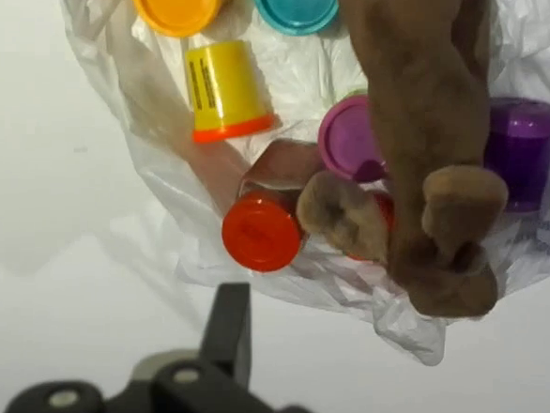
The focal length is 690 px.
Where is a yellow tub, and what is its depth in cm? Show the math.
Location: (226, 88)
Edge pixels: (219, 42), (236, 137)
Apparent size = √((236 - 219)² + (137 - 42)²) = 97 px
Real size ≈ 5.7 cm
Depth = focal length · real size / apparent size = 690 · 5.7 / 97 = 40.5 cm
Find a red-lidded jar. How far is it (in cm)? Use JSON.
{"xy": [263, 232], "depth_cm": 37.1}
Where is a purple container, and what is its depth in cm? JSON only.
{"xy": [523, 153], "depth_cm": 39.6}
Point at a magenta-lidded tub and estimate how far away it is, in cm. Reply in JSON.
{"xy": [348, 138], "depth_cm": 39.8}
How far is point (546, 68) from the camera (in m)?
0.384
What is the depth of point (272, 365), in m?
0.546
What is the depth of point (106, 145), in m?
0.494
